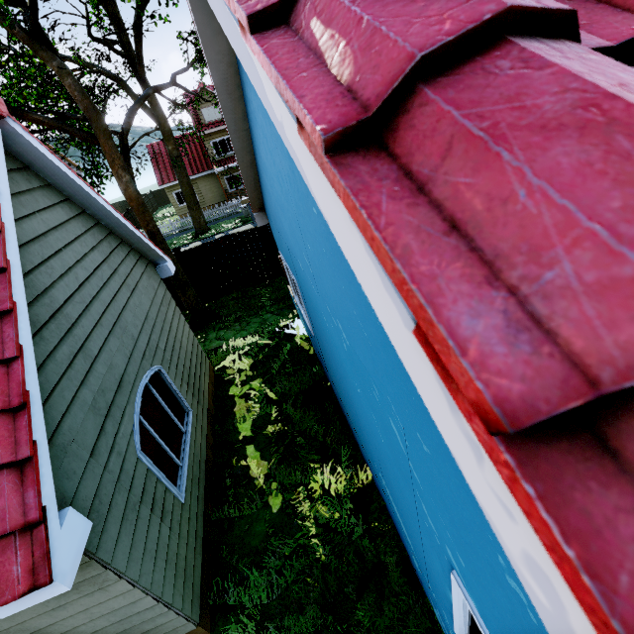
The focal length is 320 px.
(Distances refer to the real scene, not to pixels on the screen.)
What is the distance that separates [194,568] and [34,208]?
5.41 metres

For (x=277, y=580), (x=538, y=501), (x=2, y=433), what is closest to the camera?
(x=538, y=501)

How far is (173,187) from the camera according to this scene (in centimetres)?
2962

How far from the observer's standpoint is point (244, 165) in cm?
557

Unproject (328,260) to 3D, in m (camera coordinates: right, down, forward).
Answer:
(0.09, -0.44, 2.43)

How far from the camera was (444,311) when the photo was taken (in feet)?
1.19

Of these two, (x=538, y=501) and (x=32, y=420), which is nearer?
(x=538, y=501)

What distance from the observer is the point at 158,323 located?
6.57 m

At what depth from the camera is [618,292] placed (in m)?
0.29

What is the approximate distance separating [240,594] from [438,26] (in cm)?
631

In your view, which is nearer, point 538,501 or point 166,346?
point 538,501

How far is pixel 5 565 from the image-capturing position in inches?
86.8

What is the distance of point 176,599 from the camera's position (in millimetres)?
3979

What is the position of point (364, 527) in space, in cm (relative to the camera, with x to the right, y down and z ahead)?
(72, 321, 484)

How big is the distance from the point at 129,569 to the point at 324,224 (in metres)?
4.12

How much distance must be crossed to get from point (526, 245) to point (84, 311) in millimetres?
5235

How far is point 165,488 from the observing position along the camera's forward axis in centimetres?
465

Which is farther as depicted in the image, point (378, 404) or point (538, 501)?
point (378, 404)

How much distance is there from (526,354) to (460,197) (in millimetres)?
215

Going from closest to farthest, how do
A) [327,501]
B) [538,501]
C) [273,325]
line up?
[538,501] < [327,501] < [273,325]

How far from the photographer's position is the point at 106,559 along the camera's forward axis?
315 centimetres

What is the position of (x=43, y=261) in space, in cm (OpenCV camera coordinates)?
(-336, -69, 388)

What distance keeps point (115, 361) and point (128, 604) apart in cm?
289
